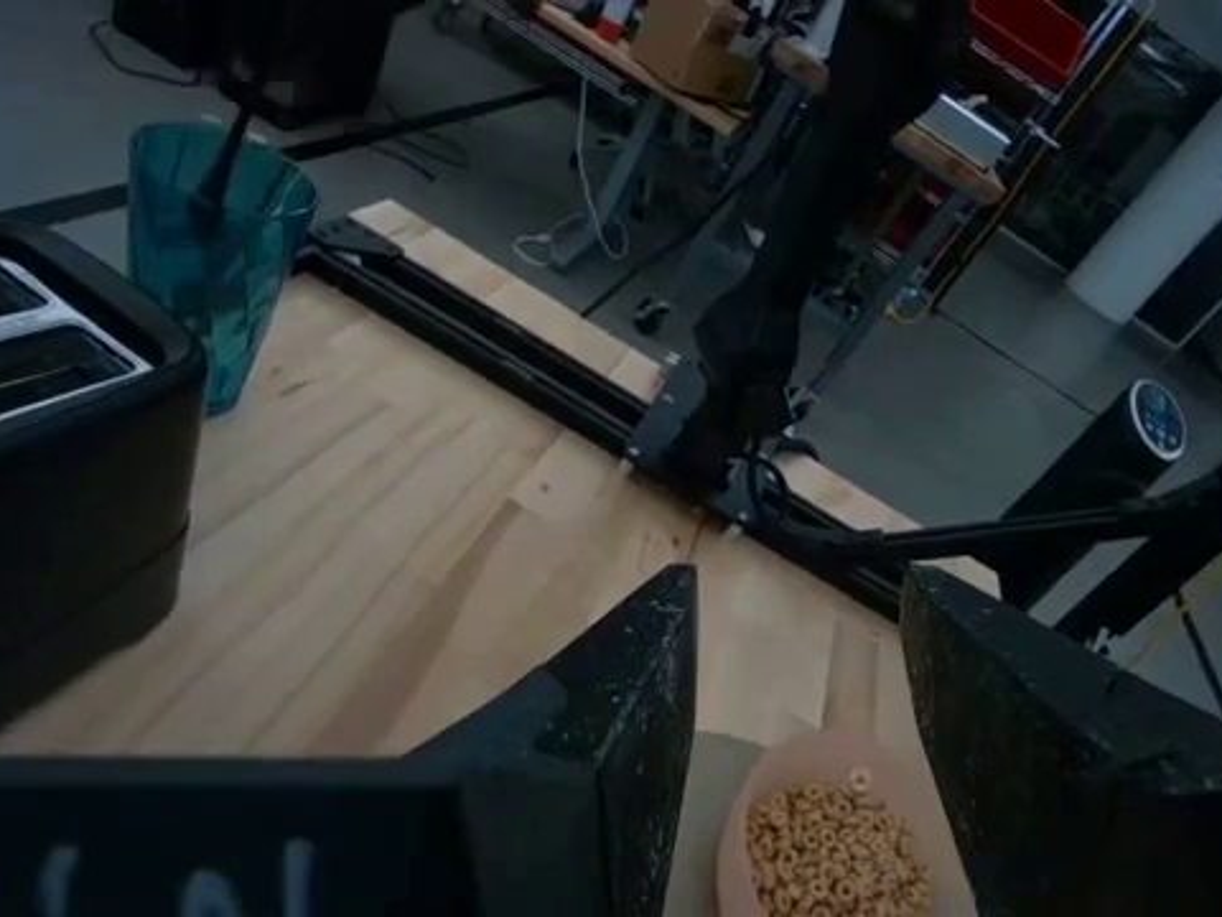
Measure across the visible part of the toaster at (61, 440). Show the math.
Physical span ≈ 19.1 cm
Endpoints: (61, 240), (61, 683)
Span in pixels = 683 − 240 = 443 px
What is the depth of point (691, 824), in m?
0.48
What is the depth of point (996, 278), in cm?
571.2
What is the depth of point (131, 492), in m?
0.33
